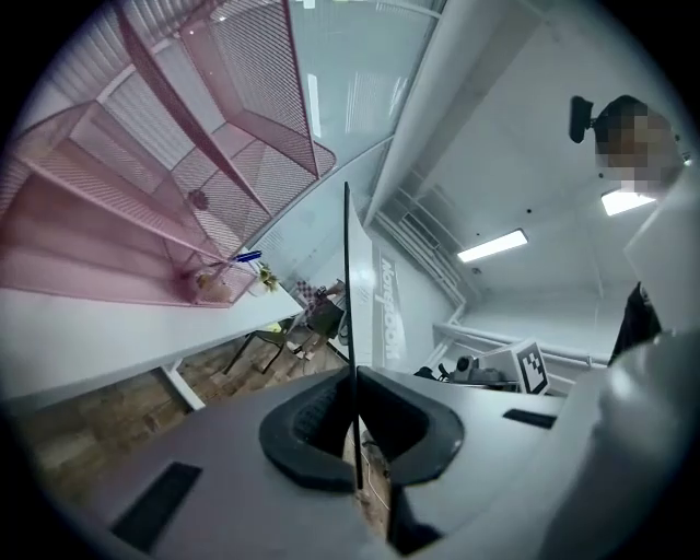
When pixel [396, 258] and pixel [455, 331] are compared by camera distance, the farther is pixel [396, 258].
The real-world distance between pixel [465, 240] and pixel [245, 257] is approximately twelve feet.
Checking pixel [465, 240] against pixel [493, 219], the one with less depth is pixel [493, 219].
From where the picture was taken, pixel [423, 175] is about eight feet away.
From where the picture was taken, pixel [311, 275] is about ten feet away.
